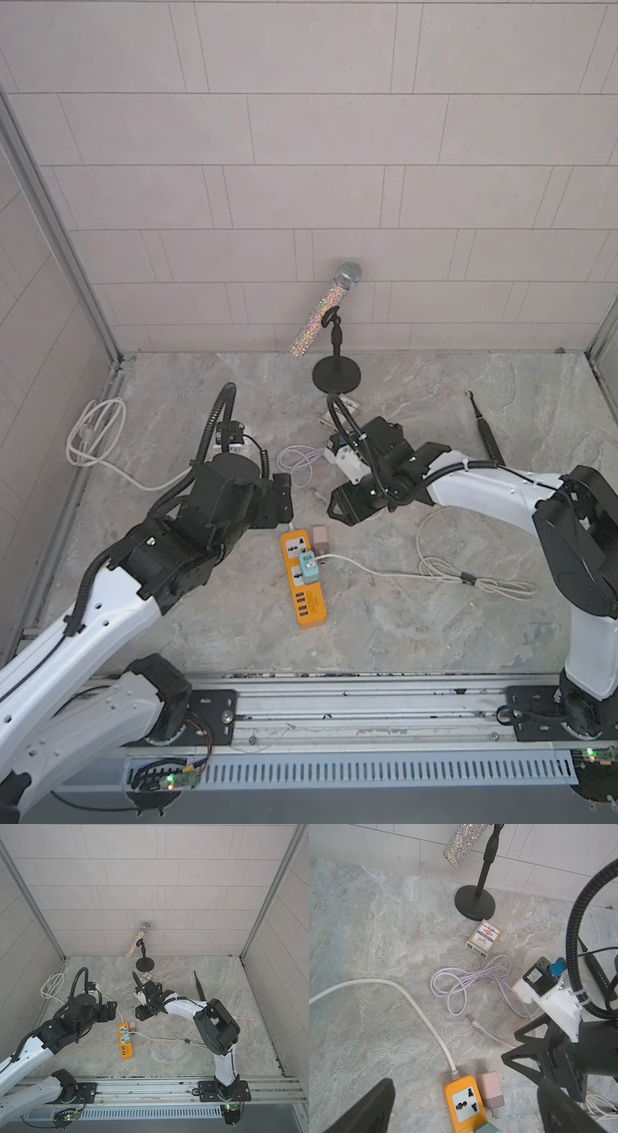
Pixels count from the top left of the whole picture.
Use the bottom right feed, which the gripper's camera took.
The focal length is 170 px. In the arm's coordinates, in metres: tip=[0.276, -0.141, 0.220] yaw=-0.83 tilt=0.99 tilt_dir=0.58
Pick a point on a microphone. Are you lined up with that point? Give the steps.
Microphone: pixel (464, 844)
Spot straight below the gripper: (435, 1086)
Offset right in the image ≈ 0.008 m
Offset up in the image ≈ 0.366 m
Image right, in the arm's axes = (cos(yaw), sin(yaw)) = (cos(-0.83), sin(-0.83)) = (0.675, -0.738)
Image up, in the arm's axes = (-sin(yaw), cos(yaw)) = (0.738, 0.675)
Move = offset right · image right + offset up · image up = 0.008 · (0.675, -0.738) + 0.366 · (0.738, 0.675) = (0.276, 0.241) m
Goal = tip + move = (0.276, -0.141) + (0.276, 0.241) = (0.552, 0.100) m
Distance to move = √(0.276² + 0.241²) = 0.366 m
Lined up (within 0.02 m)? 0.366 ≥ 0.02, so no
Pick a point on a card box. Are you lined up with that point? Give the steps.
Card box: pixel (484, 937)
Spot straight below the gripper: (435, 1086)
Offset right in the image ≈ 0.087 m
Offset up in the image ≈ 0.286 m
Image right, in the arm's axes = (cos(yaw), sin(yaw)) = (cos(-0.83), sin(-0.83)) = (0.675, -0.738)
Image up, in the arm's axes = (-sin(yaw), cos(yaw)) = (0.738, 0.675)
Move = offset right · image right + offset up · image up = 0.087 · (0.675, -0.738) + 0.286 · (0.738, 0.675) = (0.270, 0.129) m
Goal = tip + move = (0.276, -0.141) + (0.270, 0.129) = (0.546, -0.012) m
Distance to move = √(0.270² + 0.129²) = 0.299 m
Lined up (within 0.02 m)? 0.299 ≥ 0.02, so no
